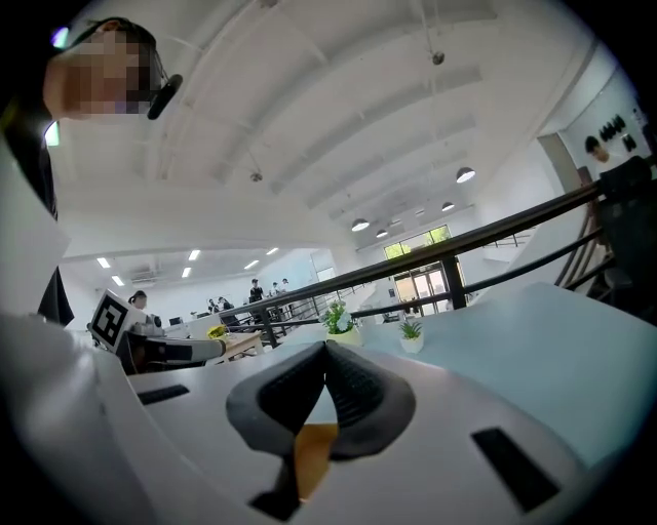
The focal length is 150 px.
As far as I can tell, pixel (244, 145) is 6.9 feet from the camera.
Of the two, pixel (425, 347) and pixel (218, 147), the farther is pixel (218, 147).
Pixel (425, 347) and pixel (244, 145) are 11.1 feet apart.
In camera coordinates, pixel (413, 282) has a depth of 21.0 feet.
As far as I can tell, pixel (445, 184) is 13.9 feet from the camera.
The camera sees pixel (393, 158) at a depth of 11.0 feet.
The estimated distance from pixel (393, 158) to pixel (243, 193) is 12.6 feet.
